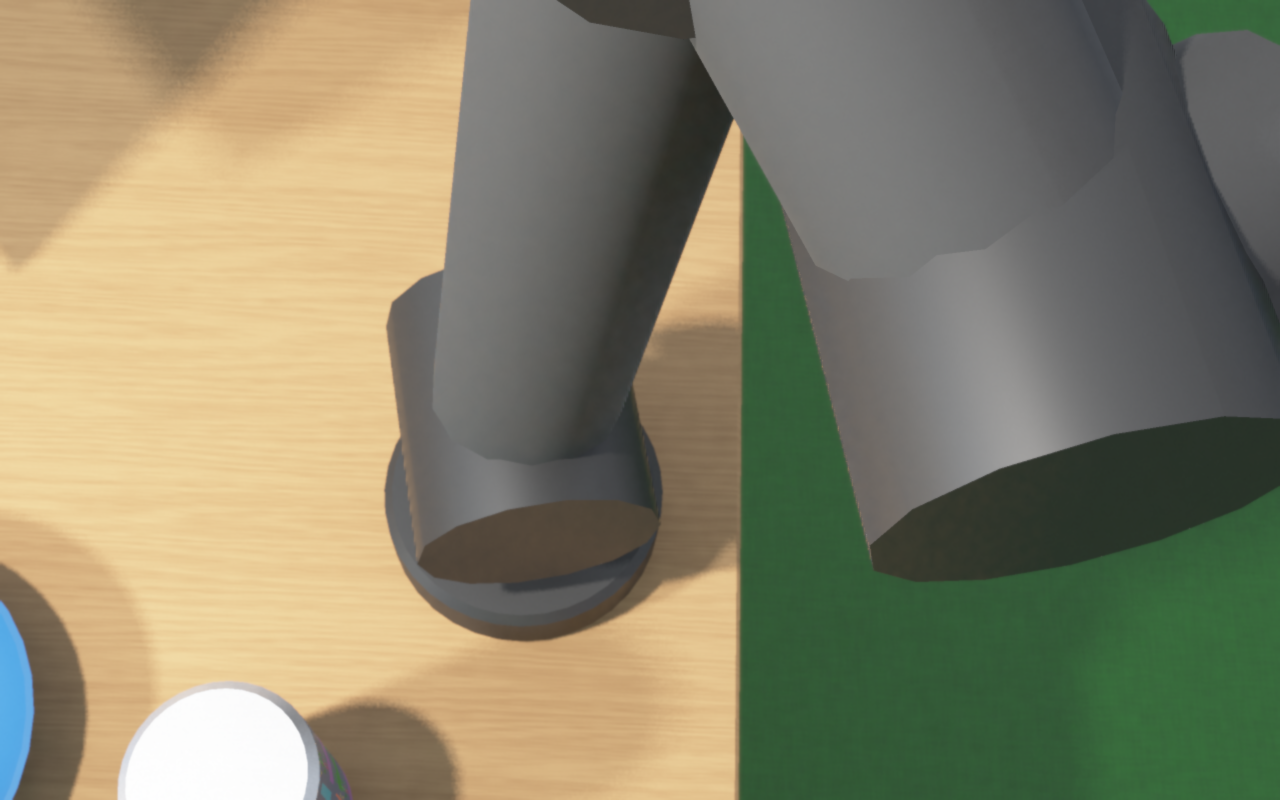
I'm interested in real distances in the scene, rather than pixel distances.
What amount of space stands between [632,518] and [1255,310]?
1.057 feet

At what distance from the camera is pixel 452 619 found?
0.69 m

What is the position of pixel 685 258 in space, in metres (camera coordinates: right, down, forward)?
(0.024, -0.073, 0.781)

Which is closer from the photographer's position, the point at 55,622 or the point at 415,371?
the point at 415,371

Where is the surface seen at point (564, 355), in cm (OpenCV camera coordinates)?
(-2.4, -1.4, 47.8)

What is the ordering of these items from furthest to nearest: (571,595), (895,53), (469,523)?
(571,595) → (469,523) → (895,53)

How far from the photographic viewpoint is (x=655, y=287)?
0.46m

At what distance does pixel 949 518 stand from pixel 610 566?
0.38 m

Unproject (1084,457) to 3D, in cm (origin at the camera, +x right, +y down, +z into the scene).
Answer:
(8.5, 1.1, 29.0)

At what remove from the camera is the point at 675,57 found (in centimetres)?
34.3

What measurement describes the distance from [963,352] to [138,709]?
0.50 meters

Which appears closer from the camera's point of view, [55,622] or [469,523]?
[469,523]

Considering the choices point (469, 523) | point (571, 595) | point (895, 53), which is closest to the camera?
point (895, 53)

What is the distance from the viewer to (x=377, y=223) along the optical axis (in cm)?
78.0

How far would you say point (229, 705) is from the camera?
0.57 metres

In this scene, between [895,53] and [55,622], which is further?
[55,622]

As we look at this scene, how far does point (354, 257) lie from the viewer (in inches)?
30.39

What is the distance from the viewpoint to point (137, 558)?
704mm

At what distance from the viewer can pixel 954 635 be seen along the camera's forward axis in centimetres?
157.9

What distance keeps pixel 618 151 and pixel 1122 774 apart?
52.48 inches

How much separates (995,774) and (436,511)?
3.606 feet

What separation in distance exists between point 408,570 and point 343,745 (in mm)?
83

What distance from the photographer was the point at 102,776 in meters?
0.67
